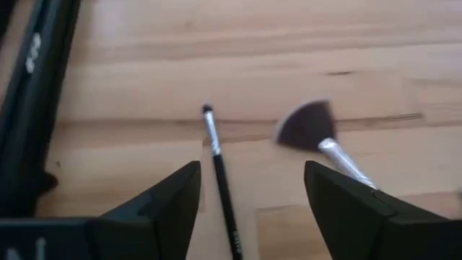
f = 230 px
**Listing them left to right as the camera sees them, which should I name first, the fan-headed brush at 317,137 or the thin brush at 219,180?**
the thin brush

**Which edge should a side-to-side scan start from, right or left, if the thin brush at 219,180 is meant to come after the fan-headed brush at 317,137?**
right

**A curtain is lowered over the photo from its top edge. Which of the thin brush at 219,180 or the fan-headed brush at 317,137 gets covered first?**
the fan-headed brush

